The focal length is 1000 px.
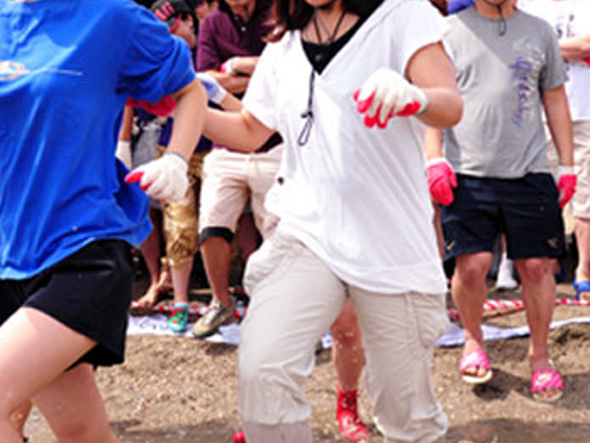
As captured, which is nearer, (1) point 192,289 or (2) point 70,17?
(2) point 70,17

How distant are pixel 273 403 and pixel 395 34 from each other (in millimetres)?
1210

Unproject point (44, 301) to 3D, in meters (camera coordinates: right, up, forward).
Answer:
(-0.69, -0.22, 2.87)

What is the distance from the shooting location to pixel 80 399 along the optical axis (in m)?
3.18

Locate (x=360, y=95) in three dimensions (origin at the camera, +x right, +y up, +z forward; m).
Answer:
(0.18, 0.34, 2.71)

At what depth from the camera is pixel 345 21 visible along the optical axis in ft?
10.8

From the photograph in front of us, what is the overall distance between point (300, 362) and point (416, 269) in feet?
1.59

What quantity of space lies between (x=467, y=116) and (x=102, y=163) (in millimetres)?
2885

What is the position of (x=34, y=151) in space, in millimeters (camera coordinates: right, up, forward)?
(-737, 200, 2937)

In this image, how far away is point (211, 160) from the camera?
635cm

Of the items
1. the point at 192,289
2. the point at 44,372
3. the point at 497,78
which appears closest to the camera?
the point at 44,372

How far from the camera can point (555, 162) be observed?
7393 mm

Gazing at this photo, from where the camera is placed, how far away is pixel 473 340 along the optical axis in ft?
18.1

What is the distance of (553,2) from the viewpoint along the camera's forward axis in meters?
7.20

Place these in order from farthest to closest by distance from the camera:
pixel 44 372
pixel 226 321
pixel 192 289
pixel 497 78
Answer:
pixel 192 289
pixel 226 321
pixel 497 78
pixel 44 372

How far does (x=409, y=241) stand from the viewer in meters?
3.22

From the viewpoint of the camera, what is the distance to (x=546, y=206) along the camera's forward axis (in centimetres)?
537

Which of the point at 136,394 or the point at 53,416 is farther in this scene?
the point at 136,394

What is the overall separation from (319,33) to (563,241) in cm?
261

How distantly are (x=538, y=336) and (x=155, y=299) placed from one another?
285 cm

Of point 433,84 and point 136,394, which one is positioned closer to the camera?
point 433,84

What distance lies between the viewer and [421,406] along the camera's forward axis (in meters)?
3.33

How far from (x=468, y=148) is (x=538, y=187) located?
44 cm
